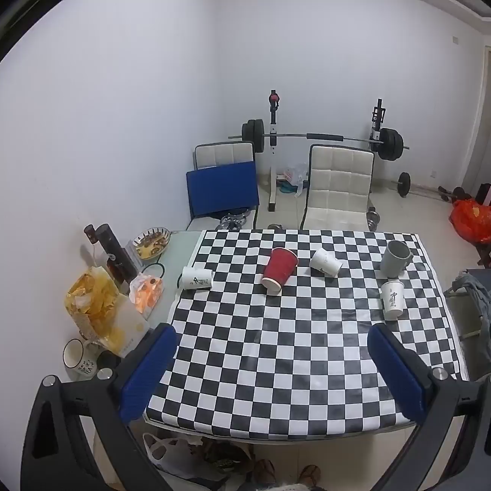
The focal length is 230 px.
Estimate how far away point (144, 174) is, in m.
0.87
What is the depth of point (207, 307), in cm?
65.3
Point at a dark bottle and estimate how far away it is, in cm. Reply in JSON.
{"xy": [113, 249], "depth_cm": 57.1}
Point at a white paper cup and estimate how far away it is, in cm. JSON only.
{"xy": [325, 261], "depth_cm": 69.5}
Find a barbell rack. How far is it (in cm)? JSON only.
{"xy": [323, 138], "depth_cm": 188.4}
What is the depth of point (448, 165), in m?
2.15
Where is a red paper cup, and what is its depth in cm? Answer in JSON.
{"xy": [279, 270], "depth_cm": 66.3}
